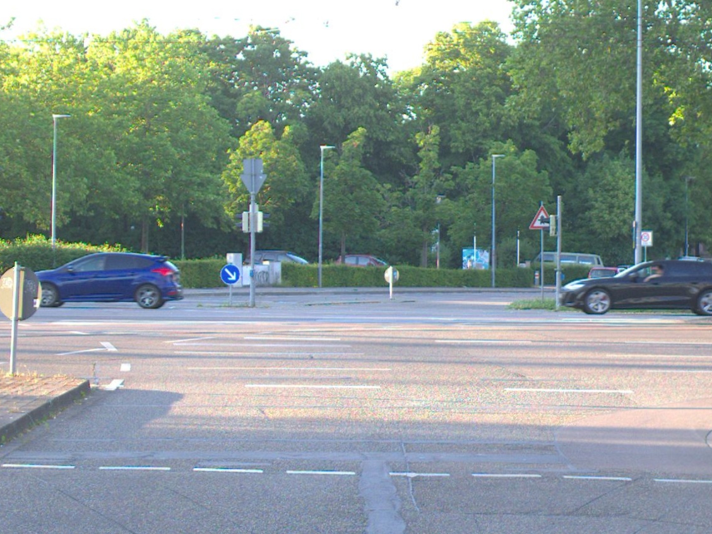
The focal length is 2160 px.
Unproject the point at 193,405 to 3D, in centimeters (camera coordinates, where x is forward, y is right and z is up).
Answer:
(2236, -168, -142)

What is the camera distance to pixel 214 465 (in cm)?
1645

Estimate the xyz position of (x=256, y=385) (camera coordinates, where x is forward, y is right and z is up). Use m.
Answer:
(25.19, -1.16, -1.37)

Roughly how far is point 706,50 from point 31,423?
48.2 m

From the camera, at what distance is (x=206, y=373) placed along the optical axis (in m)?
27.2

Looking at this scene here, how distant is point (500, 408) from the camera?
75.1ft

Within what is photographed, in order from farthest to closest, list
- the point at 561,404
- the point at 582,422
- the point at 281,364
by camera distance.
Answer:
the point at 281,364 → the point at 561,404 → the point at 582,422

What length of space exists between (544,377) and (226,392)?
4.83 meters

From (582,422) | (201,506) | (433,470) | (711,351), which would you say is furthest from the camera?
(711,351)

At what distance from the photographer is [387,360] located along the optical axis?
29.7 m

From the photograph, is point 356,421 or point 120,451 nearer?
point 120,451

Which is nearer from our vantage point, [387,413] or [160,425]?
[160,425]

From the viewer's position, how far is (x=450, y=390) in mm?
24972

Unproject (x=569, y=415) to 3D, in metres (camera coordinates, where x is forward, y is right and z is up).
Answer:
(22.15, 2.20, -1.52)

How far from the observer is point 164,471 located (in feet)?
52.0

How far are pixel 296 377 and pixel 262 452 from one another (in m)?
9.07

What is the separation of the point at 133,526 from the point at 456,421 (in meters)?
8.61

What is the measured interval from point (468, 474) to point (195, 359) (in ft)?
45.2

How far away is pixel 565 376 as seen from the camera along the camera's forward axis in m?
27.5

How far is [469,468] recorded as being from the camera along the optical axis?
16.7 meters

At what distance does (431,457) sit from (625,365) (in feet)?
41.1

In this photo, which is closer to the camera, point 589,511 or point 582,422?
point 589,511

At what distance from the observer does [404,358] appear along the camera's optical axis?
3015cm
